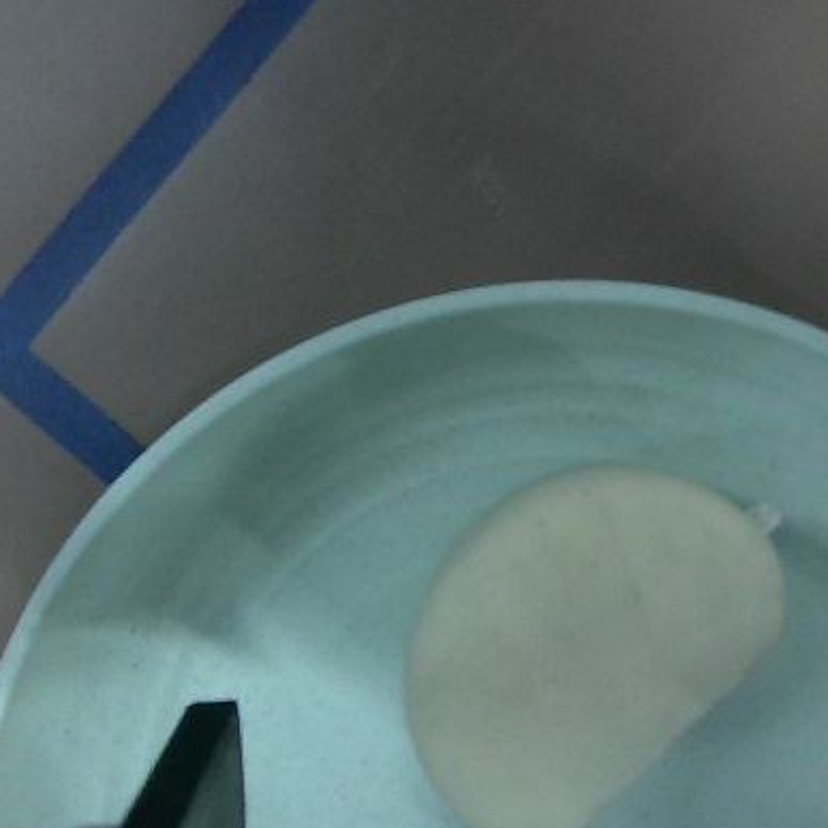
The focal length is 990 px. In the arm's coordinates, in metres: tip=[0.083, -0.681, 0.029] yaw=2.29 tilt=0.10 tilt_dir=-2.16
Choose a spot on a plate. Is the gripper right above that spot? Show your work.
Plate: at (255, 565)
Where the gripper would land: (535, 722)
Offset right in the picture ≈ -0.050 m
Offset up in the picture ≈ 0.022 m
Picture right, in the arm's axes = (cos(yaw), sin(yaw)) = (cos(2.29), sin(2.29)) = (-0.659, 0.752)
Picture up, in the arm's axes = (-sin(yaw), cos(yaw)) = (-0.752, -0.659)
Move = offset right × picture right + offset up × picture up = -0.050 × (-0.659, 0.752) + 0.022 × (-0.752, -0.659) = (0.016, -0.052) m
Target = tip + move = (0.083, -0.681) + (0.016, -0.052) = (0.099, -0.733) m
Distance to move = √(0.016² + (-0.052)²) = 0.054 m
Lined up (within 0.02 m)? 0.054 ≥ 0.02, so no
